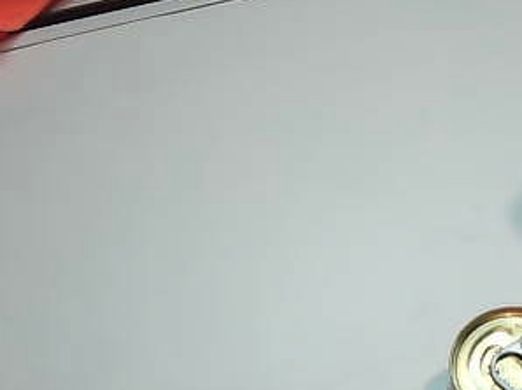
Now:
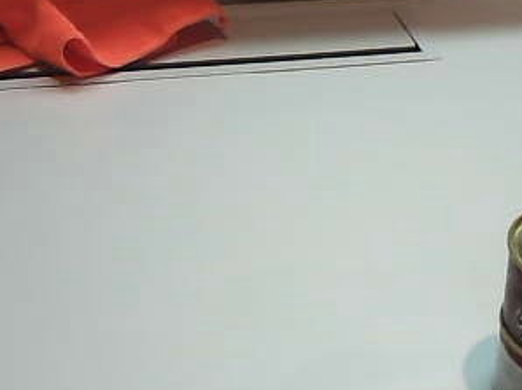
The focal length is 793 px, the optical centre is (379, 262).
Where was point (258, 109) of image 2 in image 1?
[181, 76]
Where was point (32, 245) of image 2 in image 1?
out of view
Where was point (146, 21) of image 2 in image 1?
out of view
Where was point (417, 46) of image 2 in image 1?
out of view
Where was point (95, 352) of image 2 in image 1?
out of view
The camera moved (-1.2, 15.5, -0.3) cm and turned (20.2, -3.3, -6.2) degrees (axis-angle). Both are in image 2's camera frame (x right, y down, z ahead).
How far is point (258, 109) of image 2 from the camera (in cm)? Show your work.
In image 1: (181, 76)
Lens distortion: small
With the camera's turn undone = (181, 76) rotated by (-20.2, 3.3, 6.2) degrees = (239, 342)
Disparity in y = 342 - 109 = 233 px
Pixels from centre = 342 - 262 = 80 px
Depth = (focal length * move down - pixels from centre * move ahead) / disparity = (793 * 15.5 - 80 * (-0.3)) / 233 = (12291.5 - (-24)) / 233 = 12315.5 / 233 = 52.9 cm
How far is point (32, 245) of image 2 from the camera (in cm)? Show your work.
In image 1: out of view, so can't triangulate
Estimated depth ≈ 39.7 cm
